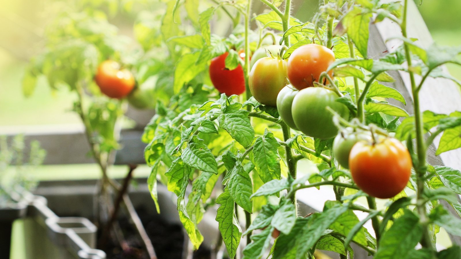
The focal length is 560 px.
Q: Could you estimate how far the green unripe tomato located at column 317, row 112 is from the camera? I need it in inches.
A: 23.5 in
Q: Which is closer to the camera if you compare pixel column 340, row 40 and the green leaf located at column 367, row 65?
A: The green leaf located at column 367, row 65
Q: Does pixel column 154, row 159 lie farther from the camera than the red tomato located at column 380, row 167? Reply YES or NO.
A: YES
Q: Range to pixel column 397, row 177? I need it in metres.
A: 0.541 m
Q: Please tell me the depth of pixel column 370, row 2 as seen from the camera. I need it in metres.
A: 0.575 m
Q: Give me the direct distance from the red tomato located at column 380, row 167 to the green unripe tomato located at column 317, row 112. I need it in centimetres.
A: 9.6 cm
